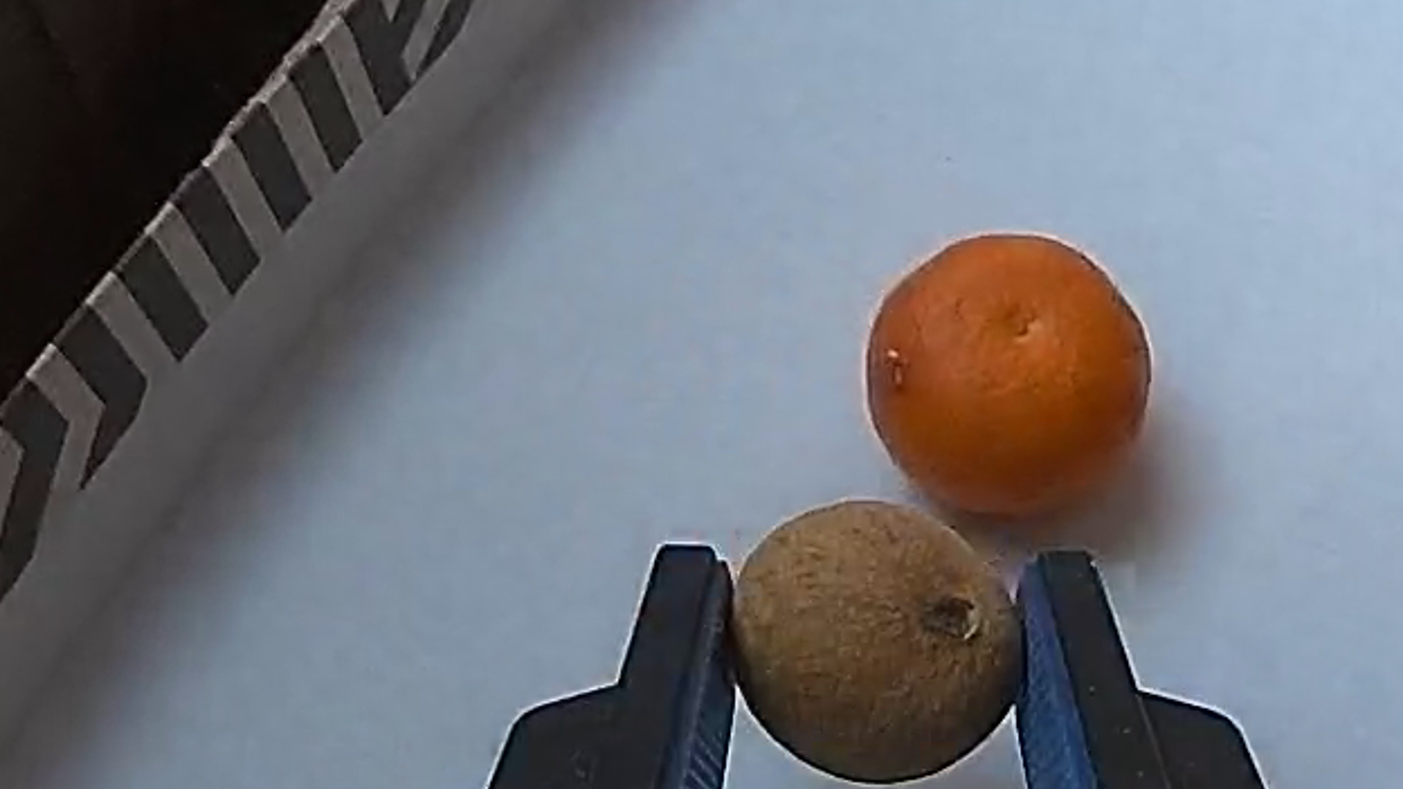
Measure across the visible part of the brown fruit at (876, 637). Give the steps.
True span ≈ 2.4 cm
Edge pixels: (876, 500), (876, 785)
Span in pixels = 785 − 500 = 285 px
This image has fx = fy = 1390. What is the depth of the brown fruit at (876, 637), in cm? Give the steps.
Depth = focal length × true span ÷ span in pixels = 1390 × 2.4 ÷ 285 = 11.7 cm
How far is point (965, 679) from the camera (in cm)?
11.0
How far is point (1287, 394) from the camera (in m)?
0.174
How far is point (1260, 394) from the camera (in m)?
0.174
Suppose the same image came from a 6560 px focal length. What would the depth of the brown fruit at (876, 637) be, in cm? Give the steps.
Depth = focal length × true span ÷ span in pixels = 6560 × 2.4 ÷ 285 = 55.2 cm
